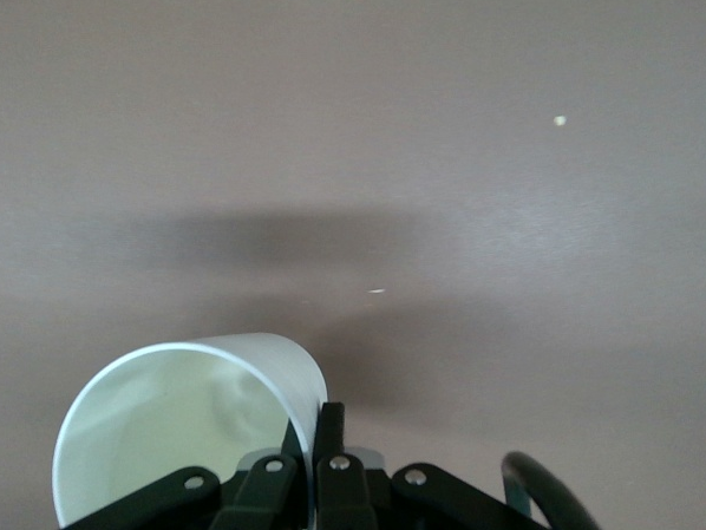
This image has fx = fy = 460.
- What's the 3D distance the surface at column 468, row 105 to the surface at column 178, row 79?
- About 0.158 m
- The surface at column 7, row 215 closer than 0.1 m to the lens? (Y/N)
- N
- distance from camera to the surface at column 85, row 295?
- About 0.261 m
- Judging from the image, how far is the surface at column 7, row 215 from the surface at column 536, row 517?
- About 0.321 m
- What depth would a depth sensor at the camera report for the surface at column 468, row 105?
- About 0.235 m
